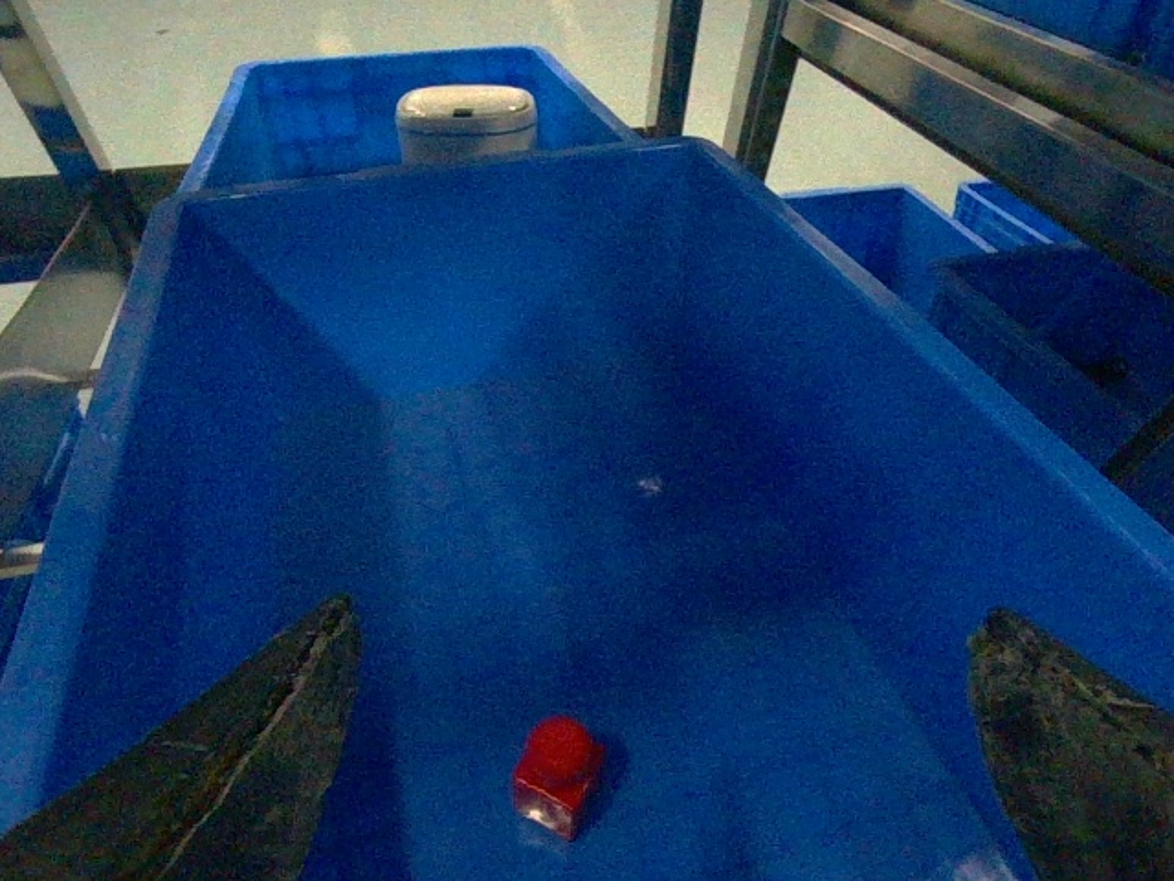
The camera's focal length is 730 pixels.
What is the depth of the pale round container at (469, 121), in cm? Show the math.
True size: about 13.4 cm
Endpoints: (397, 128), (536, 115)
Size in pixels = sqrt((536 - 397)^2 + (128 - 115)^2) = 140 px
Depth = focal length * true size / size in pixels = 730 * 13.4 / 140 = 69.9 cm
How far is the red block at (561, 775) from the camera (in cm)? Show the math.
True size: about 3.4 cm
Endpoints: (521, 757), (594, 791)
Size in pixels = sqrt((594 - 521)^2 + (791 - 757)^2) = 81 px
Depth = focal length * true size / size in pixels = 730 * 3.4 / 81 = 30.6 cm
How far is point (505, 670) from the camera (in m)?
0.392
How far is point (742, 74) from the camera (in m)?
0.870
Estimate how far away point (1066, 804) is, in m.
0.081
